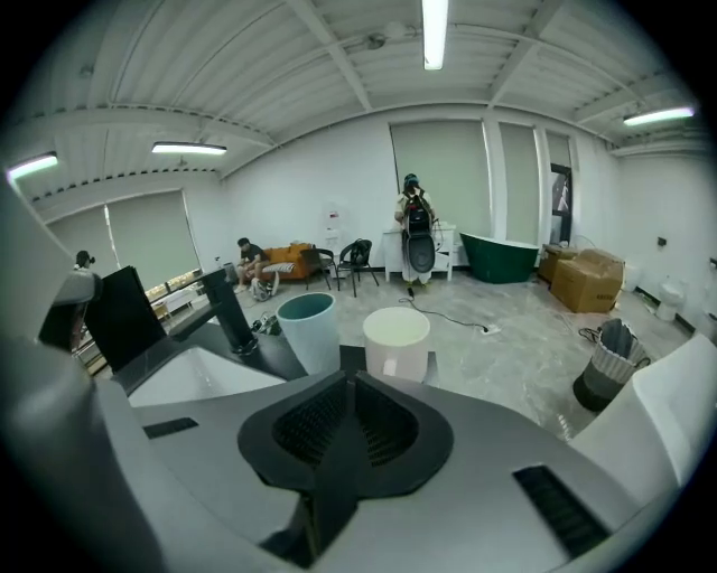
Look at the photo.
I'd like the distance from the camera to point <211, 263>. A rough figure will do. -> 10ft.
Can you tell if point <247, 226> is closer to the camera than point <335, 280>? Write 1 for yes and 0 for no. -> 0
What's the camera depth reading for point <313, 194>? A rough figure will do. -> 9ft.
how far between point <211, 263> and point <313, 194>
A rough figure will do. -> 9ft.
quick check: point <383, 238> or point <314, 224> closer to cam? -> Point <383, 238>.
